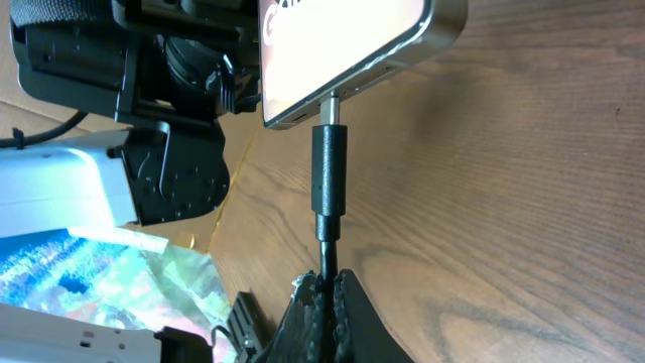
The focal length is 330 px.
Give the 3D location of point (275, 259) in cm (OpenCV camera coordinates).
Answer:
(-7.1, 12.8, 52.8)

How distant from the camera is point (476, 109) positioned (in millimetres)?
298

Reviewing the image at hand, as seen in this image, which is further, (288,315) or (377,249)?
(377,249)

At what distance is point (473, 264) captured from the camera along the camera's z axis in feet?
0.824

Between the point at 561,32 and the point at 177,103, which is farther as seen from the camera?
the point at 561,32

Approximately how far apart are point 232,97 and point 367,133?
0.907 ft

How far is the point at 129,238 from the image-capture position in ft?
2.641

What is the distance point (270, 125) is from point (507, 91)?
25.3 cm

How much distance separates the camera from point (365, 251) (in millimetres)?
358

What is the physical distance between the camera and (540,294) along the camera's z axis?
20.7cm

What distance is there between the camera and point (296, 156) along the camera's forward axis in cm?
59.1

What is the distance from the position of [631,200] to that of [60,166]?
1.079ft

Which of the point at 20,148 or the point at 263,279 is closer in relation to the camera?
the point at 20,148

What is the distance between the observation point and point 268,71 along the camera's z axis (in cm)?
10.7

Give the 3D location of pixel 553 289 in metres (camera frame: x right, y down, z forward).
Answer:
(0.146, 0.069, 0.202)

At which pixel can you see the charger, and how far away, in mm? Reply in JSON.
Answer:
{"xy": [330, 182], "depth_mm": 84}

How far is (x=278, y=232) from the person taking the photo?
0.551m

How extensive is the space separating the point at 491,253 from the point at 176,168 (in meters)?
0.230
